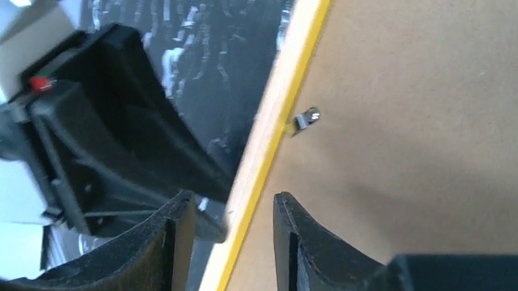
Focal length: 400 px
Operator: How far forward must the end effector still travel before its fingertips draw even with the brown backing board located at (468, 153)? A rough figure will do.
Robot: 1 cm
Operator: Which direction and how far sideways to align the fingertips with the brown backing board located at (468, 153)? A rough figure will do.
Robot: right: 9 cm
